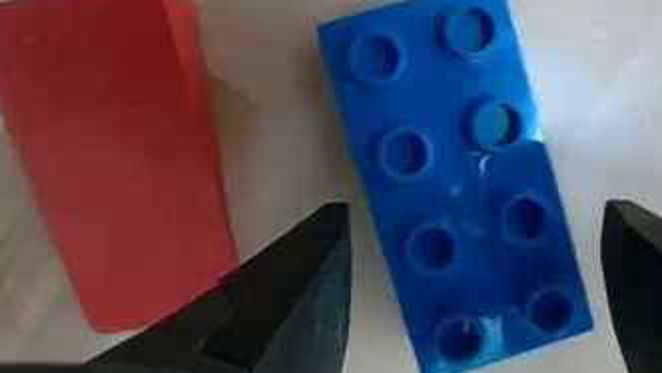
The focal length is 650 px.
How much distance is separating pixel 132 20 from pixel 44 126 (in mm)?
22

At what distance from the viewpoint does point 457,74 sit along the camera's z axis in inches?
4.08

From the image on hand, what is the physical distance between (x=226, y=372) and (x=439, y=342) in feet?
0.18

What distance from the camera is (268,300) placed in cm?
7.5

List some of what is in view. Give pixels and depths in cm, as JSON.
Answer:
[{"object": "dark blue studded plastic brick", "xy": [455, 178], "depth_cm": 10.6}, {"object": "red smooth-sided wedge-shaped plastic brick", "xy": [108, 150], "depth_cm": 10.9}]

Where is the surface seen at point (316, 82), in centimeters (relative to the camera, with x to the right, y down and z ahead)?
(-0.3, -2.0, 12.4)

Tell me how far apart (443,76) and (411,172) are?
0.054 ft

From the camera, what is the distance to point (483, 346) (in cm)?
10.8

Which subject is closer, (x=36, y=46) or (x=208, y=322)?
(x=208, y=322)

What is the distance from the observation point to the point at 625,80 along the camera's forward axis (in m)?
0.12

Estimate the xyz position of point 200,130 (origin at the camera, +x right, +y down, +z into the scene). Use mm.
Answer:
(-22, -10, 113)

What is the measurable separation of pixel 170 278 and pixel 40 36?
4.5 centimetres

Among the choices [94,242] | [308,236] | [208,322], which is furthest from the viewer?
[94,242]

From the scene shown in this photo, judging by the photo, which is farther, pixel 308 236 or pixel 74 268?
pixel 74 268

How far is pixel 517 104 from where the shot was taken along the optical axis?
0.10 m

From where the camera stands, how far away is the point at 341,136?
0.13m

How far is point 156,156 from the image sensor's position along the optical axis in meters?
0.11

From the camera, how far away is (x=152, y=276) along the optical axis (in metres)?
0.12
